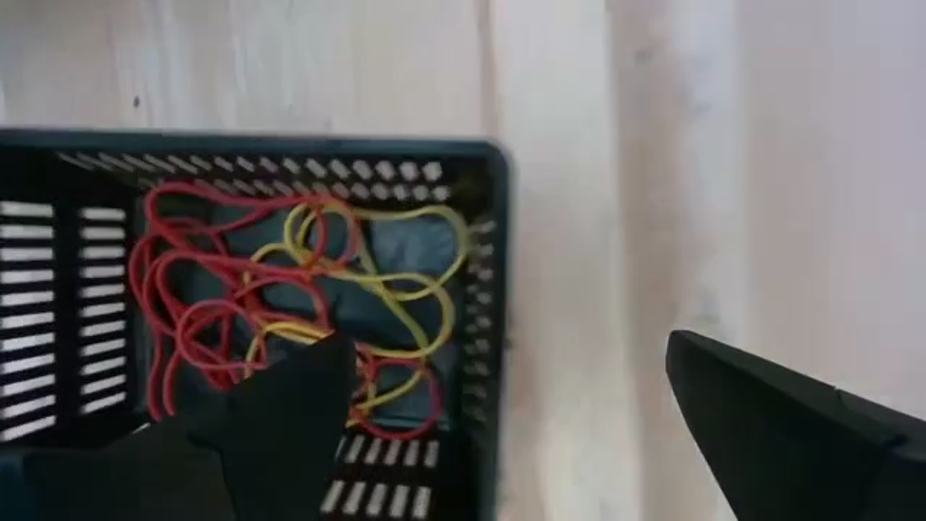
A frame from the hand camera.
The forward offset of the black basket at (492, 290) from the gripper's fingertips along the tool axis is 32 mm.
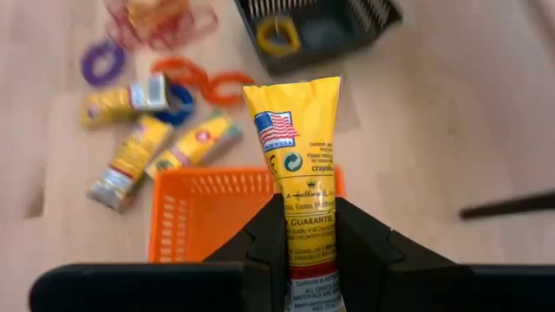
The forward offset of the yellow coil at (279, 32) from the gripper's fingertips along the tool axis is 265 mm.
